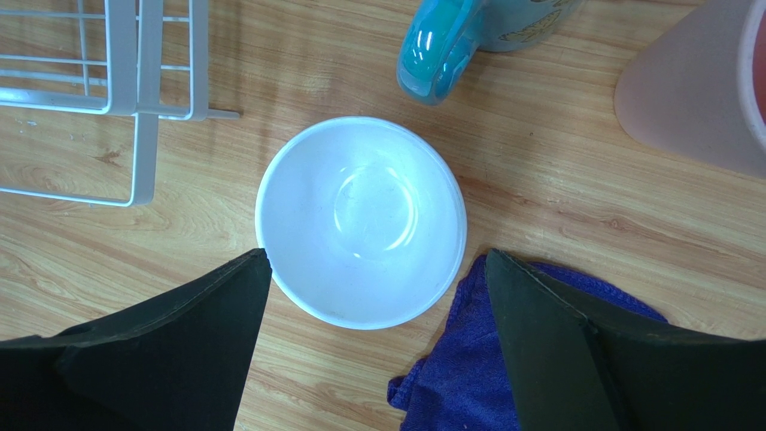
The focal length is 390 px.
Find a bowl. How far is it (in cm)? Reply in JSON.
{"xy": [362, 229], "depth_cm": 25.7}
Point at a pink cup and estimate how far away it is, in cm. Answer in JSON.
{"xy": [690, 94], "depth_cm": 13.1}
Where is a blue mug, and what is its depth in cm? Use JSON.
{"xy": [458, 26], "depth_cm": 13.9}
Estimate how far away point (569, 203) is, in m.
0.237
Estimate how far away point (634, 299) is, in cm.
23.8
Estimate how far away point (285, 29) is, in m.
0.253
